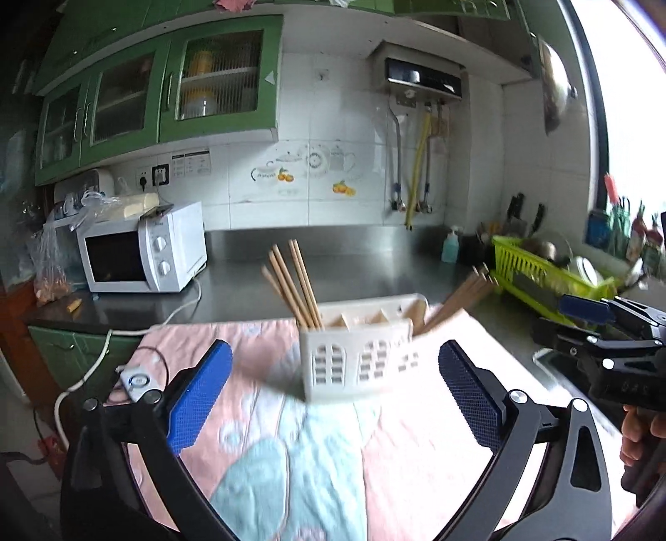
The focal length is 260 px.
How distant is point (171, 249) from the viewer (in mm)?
633

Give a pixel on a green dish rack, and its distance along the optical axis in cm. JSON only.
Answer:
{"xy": [544, 274], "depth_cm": 54.5}

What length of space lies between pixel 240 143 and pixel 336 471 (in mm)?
1061

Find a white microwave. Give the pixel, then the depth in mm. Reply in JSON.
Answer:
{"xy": [140, 249], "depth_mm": 595}

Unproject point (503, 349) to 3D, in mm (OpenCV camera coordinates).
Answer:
(372, 177, 460)

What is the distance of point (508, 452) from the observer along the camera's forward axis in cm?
4.1

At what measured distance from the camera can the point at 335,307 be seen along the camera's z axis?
0.367 metres

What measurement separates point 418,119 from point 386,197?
0.401 meters

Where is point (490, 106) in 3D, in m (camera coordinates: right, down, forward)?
(0.708, -0.748, 0.840)

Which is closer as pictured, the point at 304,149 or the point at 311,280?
the point at 311,280

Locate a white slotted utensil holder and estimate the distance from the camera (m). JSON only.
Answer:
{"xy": [354, 353], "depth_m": 0.325}

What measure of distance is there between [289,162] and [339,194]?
25.1 cm

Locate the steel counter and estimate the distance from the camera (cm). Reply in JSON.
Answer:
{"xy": [341, 274], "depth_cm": 89.3}

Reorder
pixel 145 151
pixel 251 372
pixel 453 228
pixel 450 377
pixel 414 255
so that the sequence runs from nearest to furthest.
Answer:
pixel 450 377 < pixel 251 372 < pixel 145 151 < pixel 453 228 < pixel 414 255

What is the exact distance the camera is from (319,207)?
1.052 metres

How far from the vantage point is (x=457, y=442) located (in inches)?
10.65

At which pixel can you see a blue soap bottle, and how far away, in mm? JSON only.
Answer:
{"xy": [451, 245], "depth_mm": 1016}

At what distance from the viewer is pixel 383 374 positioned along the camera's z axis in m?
0.353

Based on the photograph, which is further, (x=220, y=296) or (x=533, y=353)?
(x=220, y=296)

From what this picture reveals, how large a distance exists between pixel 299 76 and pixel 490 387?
1144 millimetres

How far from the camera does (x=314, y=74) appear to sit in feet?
2.740

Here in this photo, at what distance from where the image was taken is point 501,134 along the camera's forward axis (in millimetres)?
898
